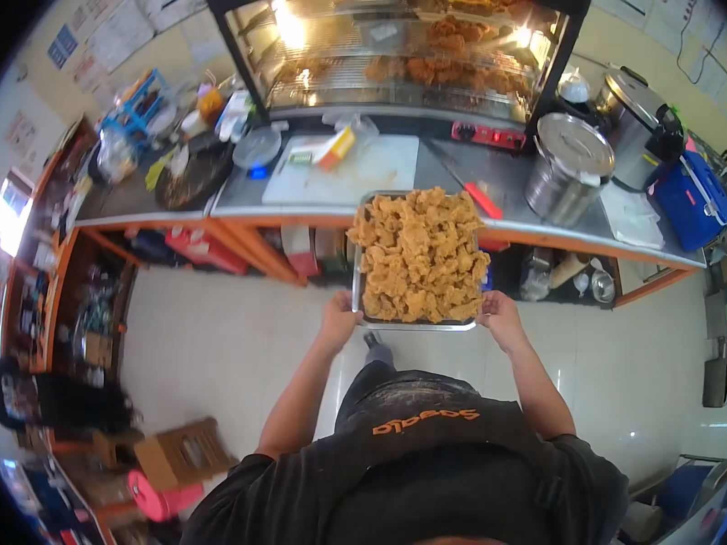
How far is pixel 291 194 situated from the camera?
2.544 feet

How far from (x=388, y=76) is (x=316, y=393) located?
2.760 feet

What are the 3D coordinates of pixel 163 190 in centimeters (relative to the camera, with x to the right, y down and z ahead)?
(-78.6, -31.9, 85.3)

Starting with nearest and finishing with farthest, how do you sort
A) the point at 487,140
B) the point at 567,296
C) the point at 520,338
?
the point at 520,338
the point at 487,140
the point at 567,296

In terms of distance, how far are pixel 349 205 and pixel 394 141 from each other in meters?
0.254

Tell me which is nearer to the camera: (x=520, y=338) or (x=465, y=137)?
(x=520, y=338)

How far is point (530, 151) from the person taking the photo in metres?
0.741

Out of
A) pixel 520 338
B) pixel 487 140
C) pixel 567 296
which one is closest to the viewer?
pixel 520 338

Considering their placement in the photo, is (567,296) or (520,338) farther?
(567,296)

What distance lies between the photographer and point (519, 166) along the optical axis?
2.489 feet

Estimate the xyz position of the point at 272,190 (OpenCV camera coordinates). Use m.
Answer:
(-0.278, -0.250, 0.797)

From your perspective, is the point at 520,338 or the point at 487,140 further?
the point at 487,140

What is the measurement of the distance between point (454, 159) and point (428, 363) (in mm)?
1021

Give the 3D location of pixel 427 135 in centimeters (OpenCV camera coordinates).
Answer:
(19.3, -43.3, 78.9)

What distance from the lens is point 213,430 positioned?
1.362 m

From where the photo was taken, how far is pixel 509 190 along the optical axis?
2.391 feet

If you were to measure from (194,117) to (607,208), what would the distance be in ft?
5.306

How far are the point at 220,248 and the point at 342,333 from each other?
99.2 cm

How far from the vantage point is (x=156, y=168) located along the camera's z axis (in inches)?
37.16

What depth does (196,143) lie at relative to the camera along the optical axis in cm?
88.8

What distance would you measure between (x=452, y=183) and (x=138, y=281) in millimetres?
2522

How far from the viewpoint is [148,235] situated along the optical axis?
57.86 inches

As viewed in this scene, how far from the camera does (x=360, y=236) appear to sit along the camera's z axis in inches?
21.79
